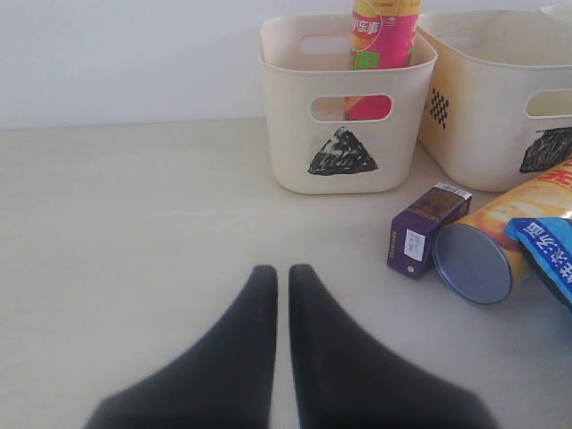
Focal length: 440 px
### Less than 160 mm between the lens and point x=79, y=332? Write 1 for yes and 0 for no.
0

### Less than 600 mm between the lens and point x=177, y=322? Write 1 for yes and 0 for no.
1

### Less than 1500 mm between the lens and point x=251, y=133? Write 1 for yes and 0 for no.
1

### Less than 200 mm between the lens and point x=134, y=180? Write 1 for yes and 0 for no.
0

